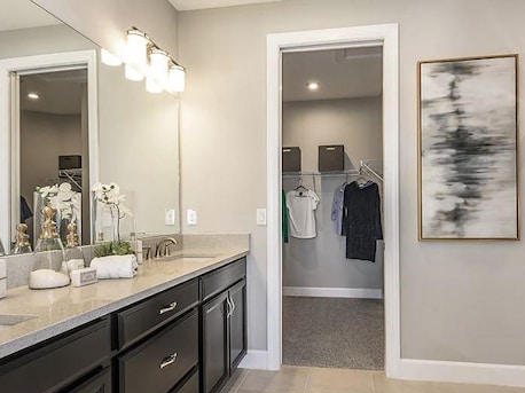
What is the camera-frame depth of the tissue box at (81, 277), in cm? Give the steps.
Opposite edges: (70, 279), (96, 274)
Real size across the line of sight ≈ 11.1 cm
Size in the image = √((96 - 70)² + (279 - 274)²) = 26 px
Focal length ≈ 370 px
Distance from the camera = focal length × real size / size in the image = 370 × 11.1 / 26 = 158.0 cm
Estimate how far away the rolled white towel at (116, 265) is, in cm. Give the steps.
Opposite edges: (89, 267), (138, 264)
Real size across the line of sight ≈ 21.8 cm
Size in the image = √((138 - 89)² + (267 - 264)²) = 49 px
Distance from the camera = focal length × real size / size in the image = 370 × 21.8 / 49 = 164.6 cm
